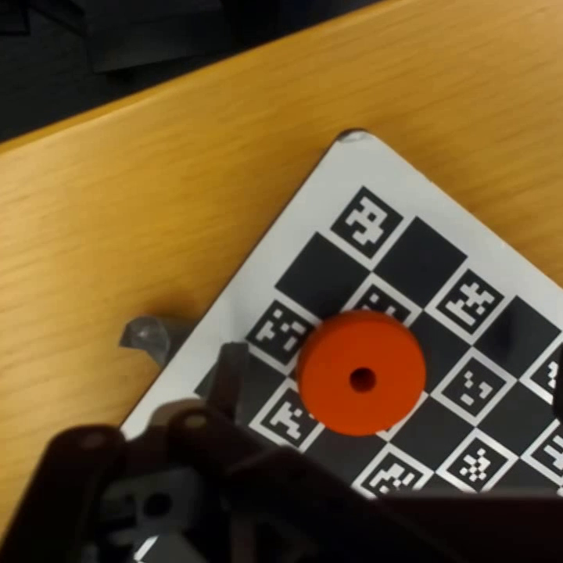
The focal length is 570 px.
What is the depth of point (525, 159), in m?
0.174
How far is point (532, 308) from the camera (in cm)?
17.1
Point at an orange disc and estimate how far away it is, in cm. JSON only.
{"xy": [361, 366], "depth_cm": 16.0}
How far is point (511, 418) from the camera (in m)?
0.182
